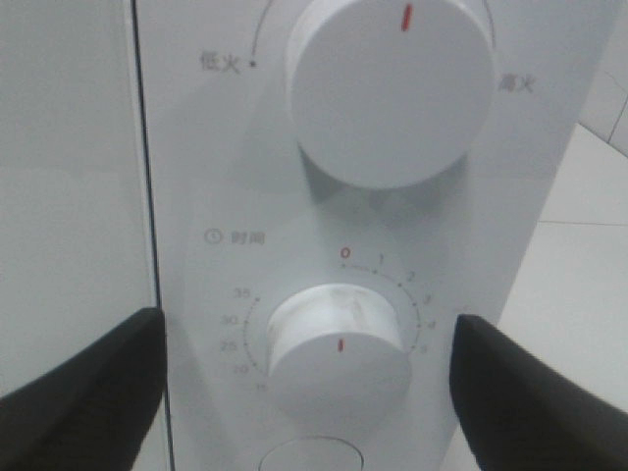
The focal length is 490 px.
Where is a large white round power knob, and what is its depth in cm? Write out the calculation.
Position in the image: (392, 88)
Edge pixels: (286, 95), (492, 95)
Apparent size = 492 − 286 = 206 px
Real size ≈ 3.6 cm
Distance = focal length × real size ÷ apparent size = 490 × 3.6 ÷ 206 = 8.6 cm
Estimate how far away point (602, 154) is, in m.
0.595
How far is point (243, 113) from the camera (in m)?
0.100
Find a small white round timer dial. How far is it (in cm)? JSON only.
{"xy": [339, 343], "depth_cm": 11.4}
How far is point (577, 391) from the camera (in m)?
0.090
